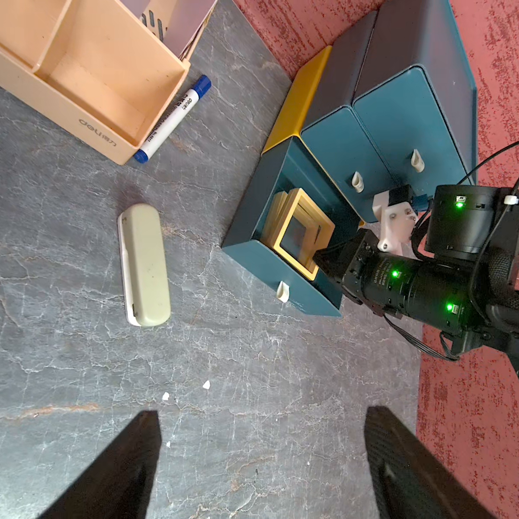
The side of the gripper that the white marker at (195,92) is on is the left.
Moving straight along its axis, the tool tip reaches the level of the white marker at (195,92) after 33.4 cm.
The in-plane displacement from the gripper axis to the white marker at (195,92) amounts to 8.1 cm to the left and 9.5 cm up.
